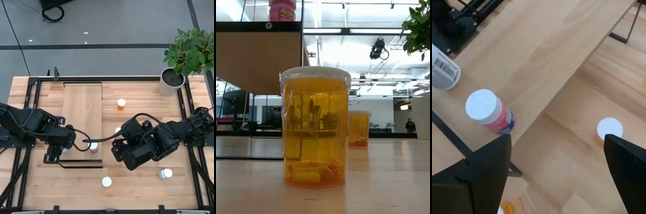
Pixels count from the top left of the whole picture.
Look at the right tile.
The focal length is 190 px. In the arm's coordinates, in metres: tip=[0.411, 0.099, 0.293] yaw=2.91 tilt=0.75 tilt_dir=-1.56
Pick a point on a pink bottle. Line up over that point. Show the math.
Pink bottle: at (491, 111)
Going straight down, the gripper lands at: (578, 170)
Error right in the picture ≈ -0.086 m
Error up in the picture ≈ 0.052 m
Picture right, in the arm's axes = (cos(yaw), sin(yaw)) = (cos(2.91), sin(2.91)) = (-0.973, 0.230)
Picture up, in the arm's axes = (-sin(yaw), cos(yaw)) = (-0.230, -0.973)
Move = error right × picture right + error up × picture up = -0.086 × (-0.973, 0.230) + 0.052 × (-0.230, -0.973) = (0.072, -0.070) m
New position = tip + move = (0.411, 0.099) + (0.072, -0.070) = (0.483, 0.029) m
Distance to move = √(0.072² + (-0.070)²) = 0.100 m
Already lined up (within 0.02 m)? 0.100 ≥ 0.02, so no
